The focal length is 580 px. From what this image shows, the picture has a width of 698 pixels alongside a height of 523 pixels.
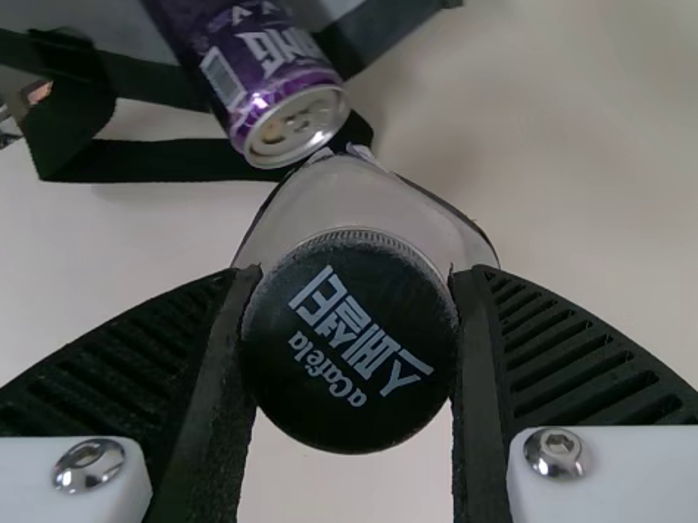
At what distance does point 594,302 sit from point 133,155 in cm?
26.6

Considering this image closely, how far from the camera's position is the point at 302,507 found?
30.5 centimetres

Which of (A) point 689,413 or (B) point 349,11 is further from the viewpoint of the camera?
(B) point 349,11

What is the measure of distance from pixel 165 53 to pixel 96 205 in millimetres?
96

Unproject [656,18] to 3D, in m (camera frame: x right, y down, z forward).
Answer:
(0.184, -0.146, 0.326)

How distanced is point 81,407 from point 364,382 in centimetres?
4.2

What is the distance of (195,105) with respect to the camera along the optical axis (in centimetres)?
27.9

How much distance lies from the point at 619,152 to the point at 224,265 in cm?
23.1

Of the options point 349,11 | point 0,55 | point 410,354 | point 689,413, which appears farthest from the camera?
point 349,11

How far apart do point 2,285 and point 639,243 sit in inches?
13.81

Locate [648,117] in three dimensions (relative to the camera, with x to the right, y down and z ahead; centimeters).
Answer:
(17.4, -8.4, 31.9)

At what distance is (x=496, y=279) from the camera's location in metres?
0.11

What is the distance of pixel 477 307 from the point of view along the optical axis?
10.0 centimetres

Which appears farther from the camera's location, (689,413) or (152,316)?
(152,316)

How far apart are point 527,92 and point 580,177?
5.8cm

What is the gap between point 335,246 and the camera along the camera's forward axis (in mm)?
95

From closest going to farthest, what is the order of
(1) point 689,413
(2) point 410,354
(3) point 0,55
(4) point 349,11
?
(1) point 689,413, (2) point 410,354, (3) point 0,55, (4) point 349,11

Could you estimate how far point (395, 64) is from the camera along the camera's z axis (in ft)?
1.09

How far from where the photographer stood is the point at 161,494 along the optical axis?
0.07 m

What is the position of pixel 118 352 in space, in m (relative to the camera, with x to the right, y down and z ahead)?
(-0.035, 0.014, 0.091)

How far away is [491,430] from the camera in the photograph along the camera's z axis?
2.88 inches

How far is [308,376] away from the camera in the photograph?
0.10 meters

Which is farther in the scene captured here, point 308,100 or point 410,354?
point 308,100
